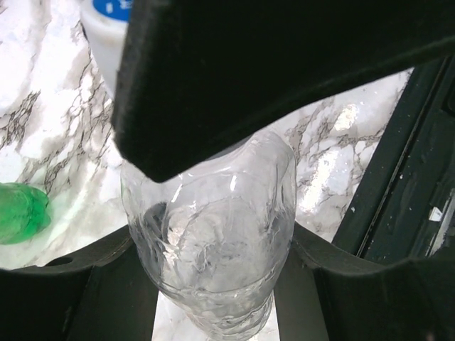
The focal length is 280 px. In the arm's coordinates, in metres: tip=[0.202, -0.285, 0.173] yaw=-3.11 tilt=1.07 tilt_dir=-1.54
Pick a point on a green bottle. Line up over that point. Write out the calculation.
Green bottle: at (24, 217)
Where the gripper would land: (217, 208)
Gap right in the image ≈ -0.184 m
Gap up in the image ≈ 0.000 m
Image right, in the arm's axes = (cos(yaw), sin(yaw)) = (cos(-3.11), sin(-3.11)) = (-1.000, -0.032)
Image up, in the arm's axes = (-sin(yaw), cos(yaw)) = (0.032, -1.000)
Move = gap right × image right + gap up × image up = -0.184 × (-1.000, -0.032) + 0.000 × (0.032, -1.000) = (0.184, 0.006) m
Goal = tip + move = (0.202, -0.285) + (0.184, 0.006) = (0.386, -0.279) m
Distance to move = √(0.184² + 0.006²) = 0.184 m
Lined up before the move (within 0.02 m)? 0.184 ≥ 0.02, so no
